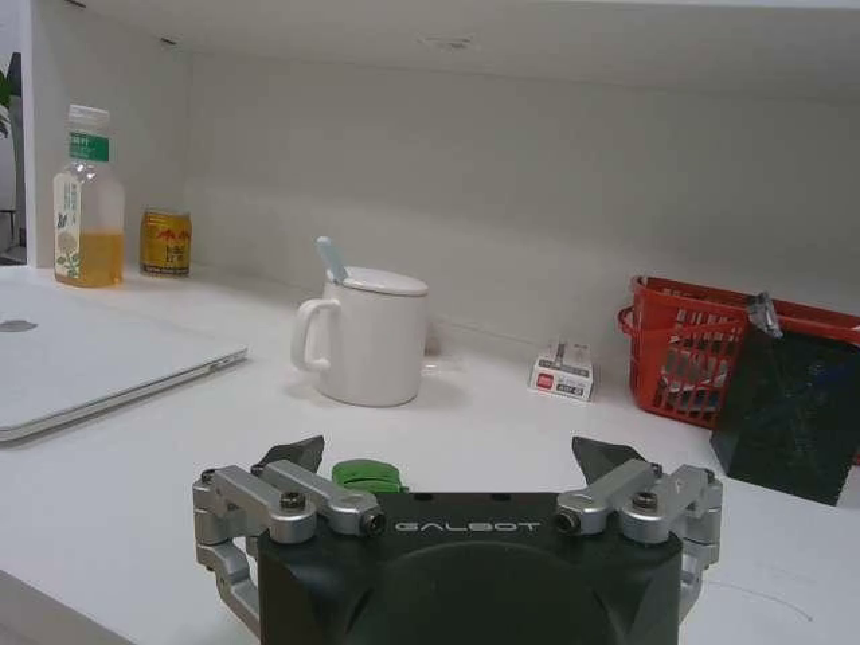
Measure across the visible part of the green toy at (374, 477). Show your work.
Actual span ≈ 3.9 cm
Opposite edges: (332, 467), (402, 484)
Apparent span = √((402 − 332)² + (484 − 467)²) = 72 px
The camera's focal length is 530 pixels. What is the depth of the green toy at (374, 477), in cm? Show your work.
Depth = focal length × actual span ÷ apparent span = 530 × 3.9 ÷ 72 = 28.7 cm
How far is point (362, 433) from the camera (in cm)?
36.6
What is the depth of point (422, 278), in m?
0.734
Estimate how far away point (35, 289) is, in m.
0.523
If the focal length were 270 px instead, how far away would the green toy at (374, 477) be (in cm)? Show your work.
Depth = focal length × actual span ÷ apparent span = 270 × 3.9 ÷ 72 = 14.6 cm
